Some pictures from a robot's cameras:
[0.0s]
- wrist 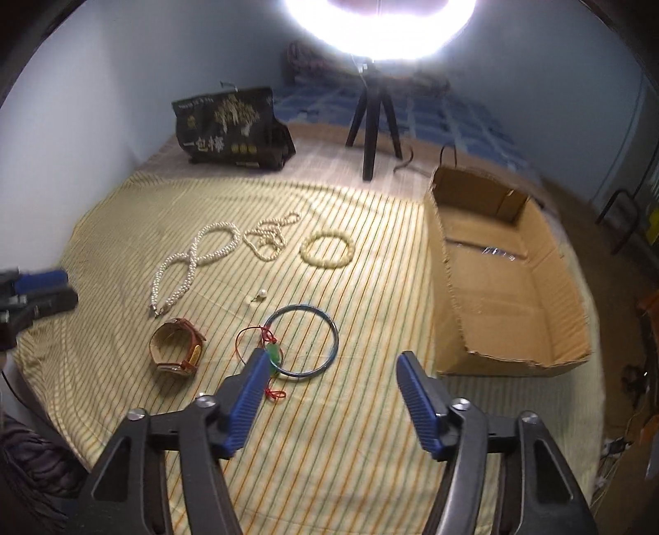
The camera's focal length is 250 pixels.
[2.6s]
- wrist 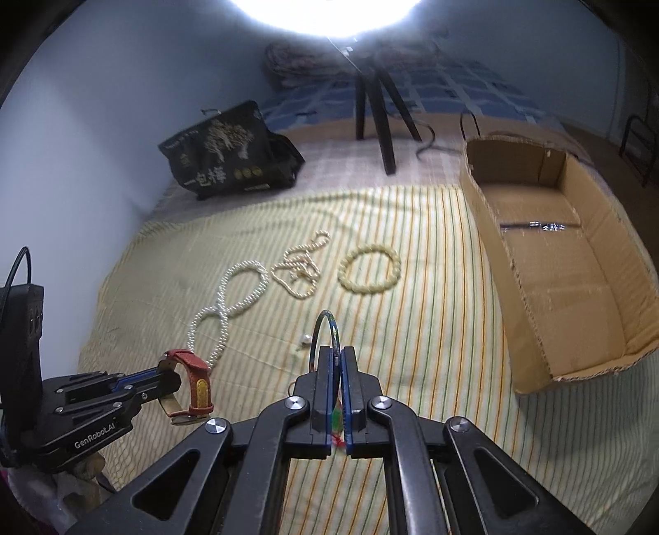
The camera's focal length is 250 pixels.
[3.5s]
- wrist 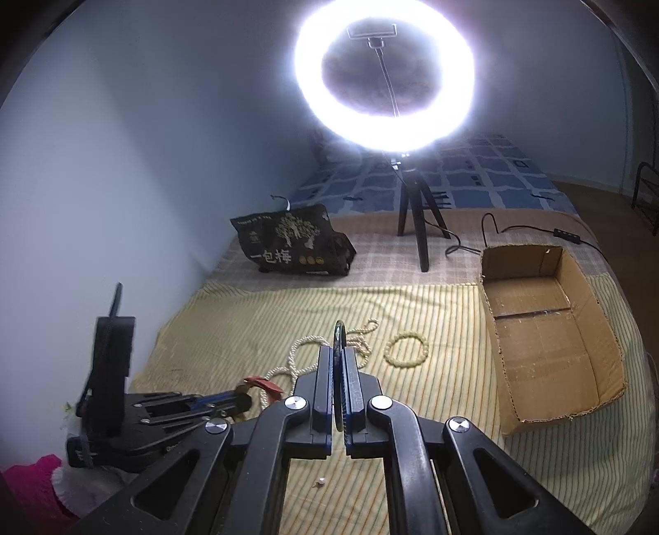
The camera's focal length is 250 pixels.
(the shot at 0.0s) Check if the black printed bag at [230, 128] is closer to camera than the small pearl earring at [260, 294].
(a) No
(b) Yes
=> (a)
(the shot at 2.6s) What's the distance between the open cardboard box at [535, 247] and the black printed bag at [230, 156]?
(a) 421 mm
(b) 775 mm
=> (a)
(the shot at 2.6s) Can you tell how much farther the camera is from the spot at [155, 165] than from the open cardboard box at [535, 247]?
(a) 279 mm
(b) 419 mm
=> (a)
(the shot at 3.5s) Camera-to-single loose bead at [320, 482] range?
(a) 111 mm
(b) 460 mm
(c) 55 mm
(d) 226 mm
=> (d)
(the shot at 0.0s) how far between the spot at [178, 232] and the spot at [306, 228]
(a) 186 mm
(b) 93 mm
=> (a)
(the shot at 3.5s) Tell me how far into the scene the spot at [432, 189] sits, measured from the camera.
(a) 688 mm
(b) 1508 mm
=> (a)
